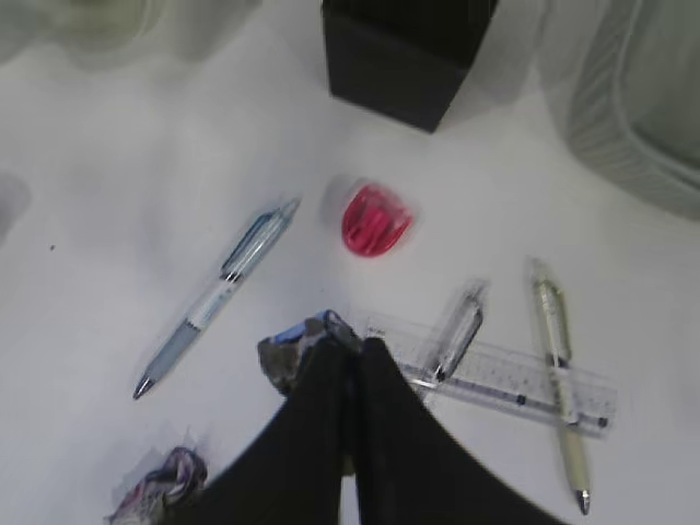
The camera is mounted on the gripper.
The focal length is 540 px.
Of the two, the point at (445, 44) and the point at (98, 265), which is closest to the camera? The point at (445, 44)
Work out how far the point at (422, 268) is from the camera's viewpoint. 13.2 inches
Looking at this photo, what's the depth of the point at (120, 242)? 13.3 inches
